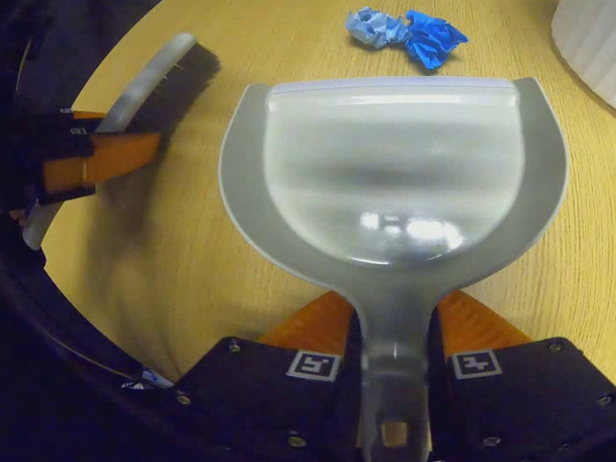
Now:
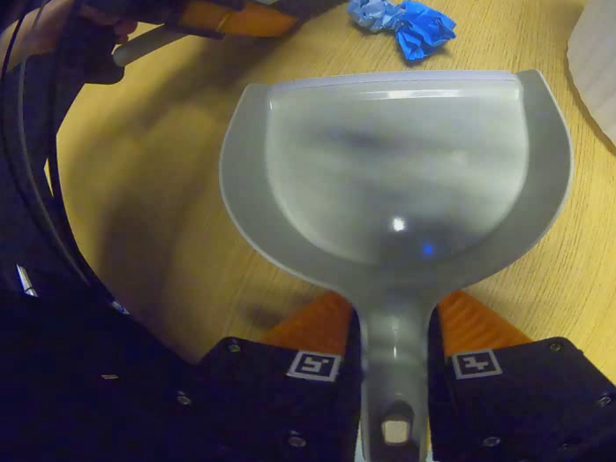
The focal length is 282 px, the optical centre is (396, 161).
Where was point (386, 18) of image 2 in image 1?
[389, 32]
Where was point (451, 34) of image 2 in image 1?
[462, 38]
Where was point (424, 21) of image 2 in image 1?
[432, 29]
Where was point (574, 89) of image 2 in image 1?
[569, 72]
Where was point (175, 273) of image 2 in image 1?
hidden
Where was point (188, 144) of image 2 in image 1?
[204, 199]
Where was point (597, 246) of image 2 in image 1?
out of view
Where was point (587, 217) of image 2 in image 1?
out of view
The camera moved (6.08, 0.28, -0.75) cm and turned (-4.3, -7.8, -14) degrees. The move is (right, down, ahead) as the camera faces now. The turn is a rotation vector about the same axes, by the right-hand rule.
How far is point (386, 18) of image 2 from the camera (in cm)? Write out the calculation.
Match in image 1: (389, 32)
Lens distortion: too large to triangulate
Estimated depth ≈ 19.9 cm
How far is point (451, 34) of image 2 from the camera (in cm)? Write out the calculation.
Match in image 1: (462, 38)
Lens distortion: too large to triangulate
Estimated depth ≈ 18.2 cm
